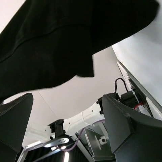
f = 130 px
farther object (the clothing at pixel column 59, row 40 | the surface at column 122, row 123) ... The clothing at pixel column 59, row 40
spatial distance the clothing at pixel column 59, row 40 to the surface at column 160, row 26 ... 113 mm
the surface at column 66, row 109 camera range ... 950 mm
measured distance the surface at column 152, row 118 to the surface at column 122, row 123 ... 19 mm
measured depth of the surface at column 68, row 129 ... 566 mm
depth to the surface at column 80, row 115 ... 564 mm
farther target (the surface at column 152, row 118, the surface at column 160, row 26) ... The surface at column 160, row 26
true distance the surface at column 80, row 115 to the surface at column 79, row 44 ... 440 mm
